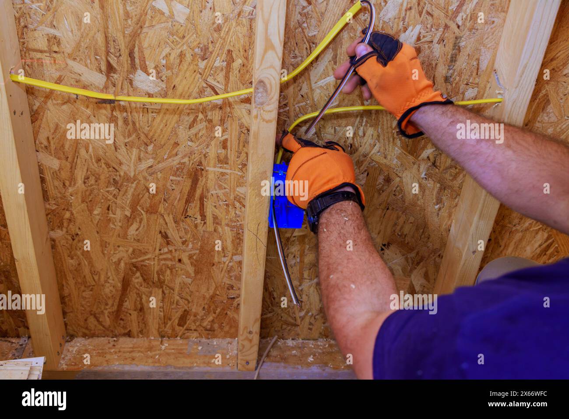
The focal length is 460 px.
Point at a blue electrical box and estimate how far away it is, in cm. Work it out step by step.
Position in the image: (282, 202)
Edges: (275, 164), (289, 227)
Apparent size = √((289 − 275)² + (227 − 164)²) = 65 px
Real size ≈ 9.9 cm
Distance from the camera = focal length × real size ÷ apparent size = 460 × 9.9 ÷ 65 = 70.1 cm
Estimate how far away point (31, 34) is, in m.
0.641
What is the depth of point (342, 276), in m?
0.561
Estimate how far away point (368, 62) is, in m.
0.628
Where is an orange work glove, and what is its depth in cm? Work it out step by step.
Position in the image: (396, 79)
Edges: (370, 37), (422, 134)
Apparent size = √((422 − 370)² + (134 − 37)²) = 110 px
Real size ≈ 15.0 cm
Distance from the camera = focal length × real size ÷ apparent size = 460 × 15.0 ÷ 110 = 62.7 cm
